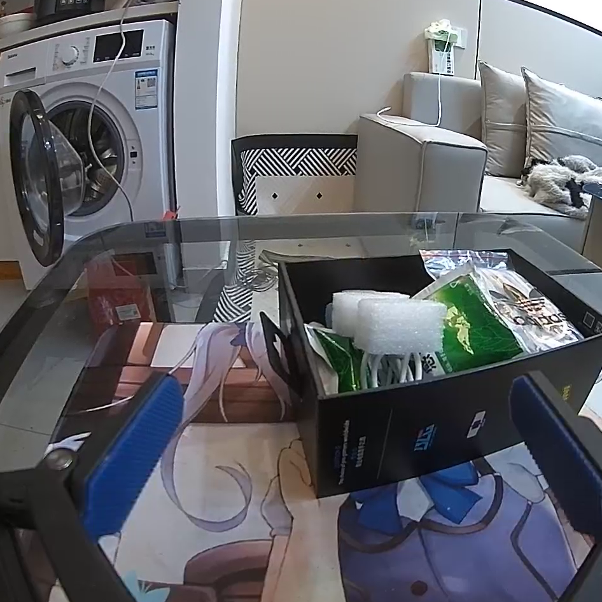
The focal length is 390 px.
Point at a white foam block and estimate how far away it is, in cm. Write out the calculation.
Location: (390, 327)
Endpoints: (357, 323), (442, 330)
Apparent size = √((442 − 357)² + (330 − 323)²) = 85 px
Physical size ≈ 3.9 cm
Distance from the camera = focal length × physical size / apparent size = 390 × 3.9 / 85 = 17.9 cm
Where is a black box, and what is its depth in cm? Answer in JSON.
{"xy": [366, 439], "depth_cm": 15.5}
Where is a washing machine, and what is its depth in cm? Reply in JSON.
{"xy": [62, 192], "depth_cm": 73.7}
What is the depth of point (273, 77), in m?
1.468
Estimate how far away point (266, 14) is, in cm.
134.3
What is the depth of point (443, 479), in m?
0.181
